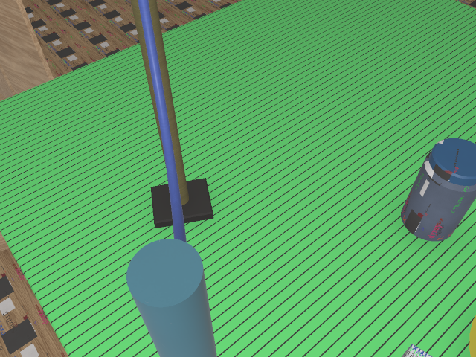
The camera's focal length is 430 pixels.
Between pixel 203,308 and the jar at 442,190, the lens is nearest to pixel 203,308.
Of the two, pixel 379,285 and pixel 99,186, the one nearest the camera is pixel 379,285.
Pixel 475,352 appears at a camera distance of 442 mm.
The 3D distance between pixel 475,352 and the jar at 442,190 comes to 170 mm.
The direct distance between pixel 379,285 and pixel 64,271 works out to 386 mm.
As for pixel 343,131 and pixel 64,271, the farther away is pixel 343,131.
